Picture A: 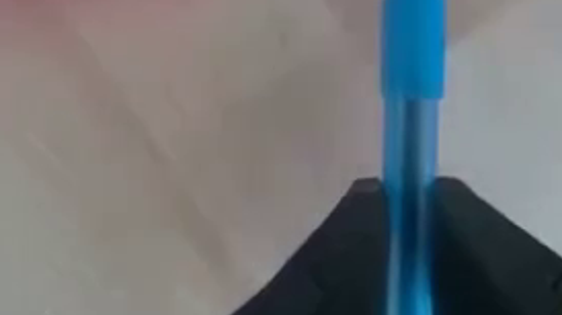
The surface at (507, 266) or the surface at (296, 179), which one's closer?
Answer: The surface at (507, 266).
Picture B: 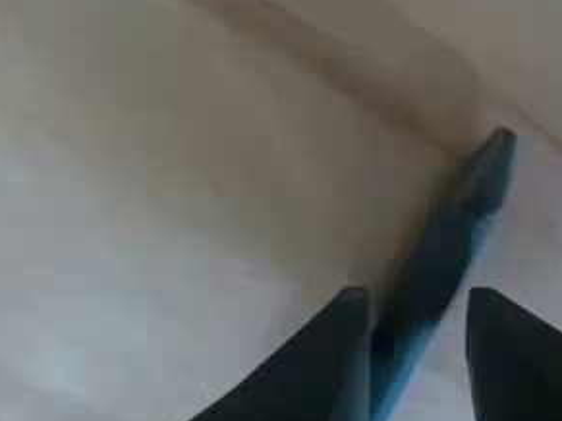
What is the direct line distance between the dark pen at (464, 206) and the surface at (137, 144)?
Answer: 5.5 centimeters.
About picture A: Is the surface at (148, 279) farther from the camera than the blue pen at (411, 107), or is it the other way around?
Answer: The surface at (148, 279).
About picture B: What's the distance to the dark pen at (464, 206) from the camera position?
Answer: 10.2 centimeters.
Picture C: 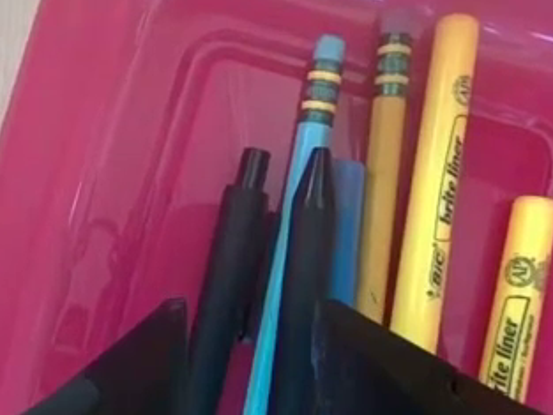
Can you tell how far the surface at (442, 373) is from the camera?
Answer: 7.8 centimeters.
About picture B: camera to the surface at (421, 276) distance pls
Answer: 10.7 centimeters.
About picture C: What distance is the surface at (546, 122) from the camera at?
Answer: 14.9 centimeters.
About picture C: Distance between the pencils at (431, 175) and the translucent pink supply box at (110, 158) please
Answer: 7.3 centimeters.
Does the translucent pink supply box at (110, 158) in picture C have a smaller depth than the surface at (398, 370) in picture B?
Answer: No.
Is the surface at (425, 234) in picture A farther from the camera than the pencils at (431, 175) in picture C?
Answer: No.
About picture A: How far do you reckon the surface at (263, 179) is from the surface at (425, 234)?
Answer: 5.5 centimeters.
